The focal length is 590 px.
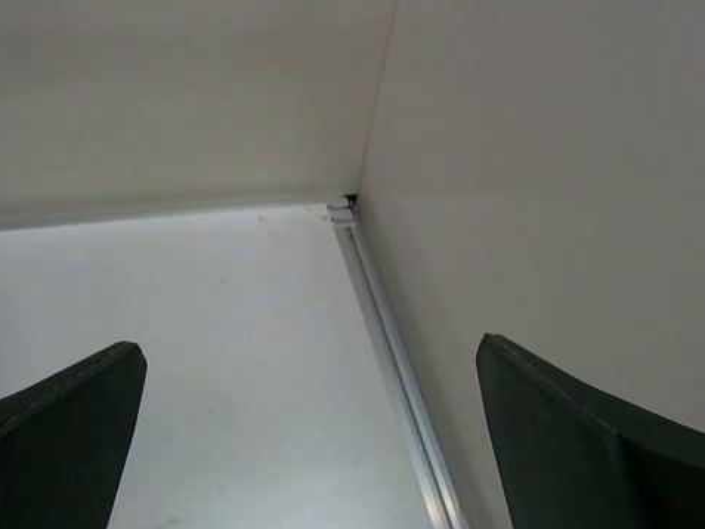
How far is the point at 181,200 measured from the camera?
2.925 ft

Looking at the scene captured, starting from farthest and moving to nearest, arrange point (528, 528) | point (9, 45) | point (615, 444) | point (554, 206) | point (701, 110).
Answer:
point (9, 45) > point (554, 206) > point (701, 110) > point (528, 528) > point (615, 444)

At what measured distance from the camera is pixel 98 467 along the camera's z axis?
0.118 meters

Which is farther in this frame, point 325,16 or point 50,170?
point 50,170

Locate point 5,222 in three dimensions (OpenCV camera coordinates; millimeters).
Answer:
(-508, -62, 831)

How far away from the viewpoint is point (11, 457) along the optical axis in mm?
87

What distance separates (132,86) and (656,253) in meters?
0.629

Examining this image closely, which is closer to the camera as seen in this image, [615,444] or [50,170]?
[615,444]

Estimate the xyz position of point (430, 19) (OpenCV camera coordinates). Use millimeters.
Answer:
(88, -276, 666)

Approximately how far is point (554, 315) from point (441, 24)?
13.48 inches

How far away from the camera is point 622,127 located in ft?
1.358

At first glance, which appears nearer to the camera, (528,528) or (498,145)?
(528,528)

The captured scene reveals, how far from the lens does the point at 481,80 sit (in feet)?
1.915

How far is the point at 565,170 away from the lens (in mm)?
481

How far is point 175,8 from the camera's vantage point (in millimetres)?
675

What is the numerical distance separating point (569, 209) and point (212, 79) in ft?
1.617

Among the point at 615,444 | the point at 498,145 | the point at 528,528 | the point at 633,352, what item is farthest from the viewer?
the point at 498,145

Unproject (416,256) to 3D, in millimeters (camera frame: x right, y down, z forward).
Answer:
(83, -11, 780)

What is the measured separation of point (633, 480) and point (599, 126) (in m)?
0.412

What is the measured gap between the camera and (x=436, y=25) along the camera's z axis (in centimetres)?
65.7

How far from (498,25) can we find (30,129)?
0.588 m

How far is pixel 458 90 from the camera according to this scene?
627 millimetres

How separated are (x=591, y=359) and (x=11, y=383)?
63.9 centimetres
